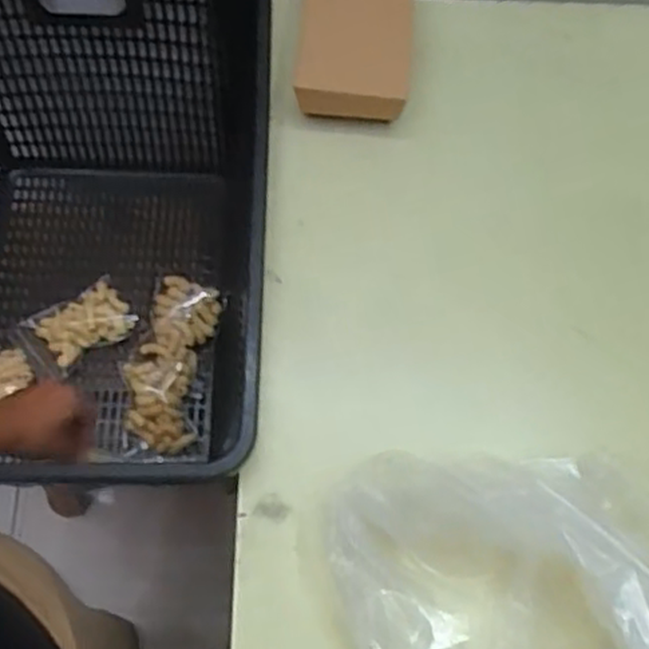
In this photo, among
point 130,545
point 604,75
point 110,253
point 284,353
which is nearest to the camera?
point 284,353

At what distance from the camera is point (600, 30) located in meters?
0.849

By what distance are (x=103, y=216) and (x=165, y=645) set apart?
27.76 inches

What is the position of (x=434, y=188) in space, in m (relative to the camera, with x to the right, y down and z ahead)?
(0.110, -0.139, 0.799)

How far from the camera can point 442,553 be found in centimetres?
62.2

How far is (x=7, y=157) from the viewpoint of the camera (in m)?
1.057

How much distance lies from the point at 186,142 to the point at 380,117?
371 mm

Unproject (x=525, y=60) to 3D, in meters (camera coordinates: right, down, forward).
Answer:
(0.215, -0.284, 0.846)

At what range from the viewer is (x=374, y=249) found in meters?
0.772

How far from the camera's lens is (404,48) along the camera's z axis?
2.861 ft

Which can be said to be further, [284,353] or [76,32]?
[76,32]

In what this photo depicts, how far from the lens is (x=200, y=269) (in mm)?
1033

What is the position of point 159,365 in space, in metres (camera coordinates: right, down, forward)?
(-0.199, 0.050, 0.939)

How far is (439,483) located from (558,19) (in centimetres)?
55.9

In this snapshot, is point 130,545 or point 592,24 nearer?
point 592,24

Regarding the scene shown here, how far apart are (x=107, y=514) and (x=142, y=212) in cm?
56.4

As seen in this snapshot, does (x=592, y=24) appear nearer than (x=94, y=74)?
Yes

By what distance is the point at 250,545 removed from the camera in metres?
0.624

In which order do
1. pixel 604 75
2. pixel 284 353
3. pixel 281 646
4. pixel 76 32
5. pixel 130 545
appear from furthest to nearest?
1. pixel 130 545
2. pixel 76 32
3. pixel 604 75
4. pixel 284 353
5. pixel 281 646

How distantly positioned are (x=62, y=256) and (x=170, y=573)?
0.591m

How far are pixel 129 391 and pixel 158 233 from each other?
24.1cm

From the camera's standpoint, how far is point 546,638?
0.602 meters

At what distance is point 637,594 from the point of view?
20.42 inches
